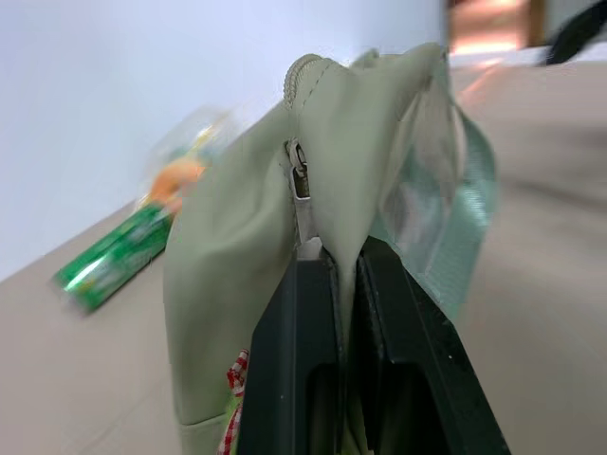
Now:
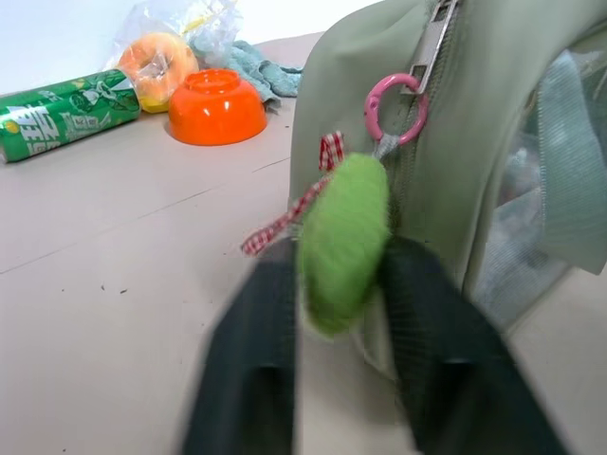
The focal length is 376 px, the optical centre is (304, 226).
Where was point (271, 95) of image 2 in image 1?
hidden
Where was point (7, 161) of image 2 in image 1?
[88, 310]
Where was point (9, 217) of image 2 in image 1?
[106, 363]
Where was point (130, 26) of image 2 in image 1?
[153, 163]
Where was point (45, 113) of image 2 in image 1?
[108, 262]
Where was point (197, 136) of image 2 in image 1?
hidden
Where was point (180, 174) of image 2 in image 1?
hidden
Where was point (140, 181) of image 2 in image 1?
hidden
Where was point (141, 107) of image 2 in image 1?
hidden
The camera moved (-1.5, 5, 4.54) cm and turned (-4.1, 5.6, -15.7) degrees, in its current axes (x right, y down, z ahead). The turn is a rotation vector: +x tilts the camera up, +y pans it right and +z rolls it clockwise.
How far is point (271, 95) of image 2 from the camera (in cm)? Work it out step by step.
Match in image 1: hidden, so can't triangulate
Depth ≈ 42.6 cm
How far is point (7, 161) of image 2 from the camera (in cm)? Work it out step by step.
Match in image 1: (88, 310)
Lens distortion: too large to triangulate
Depth ≈ 33.3 cm
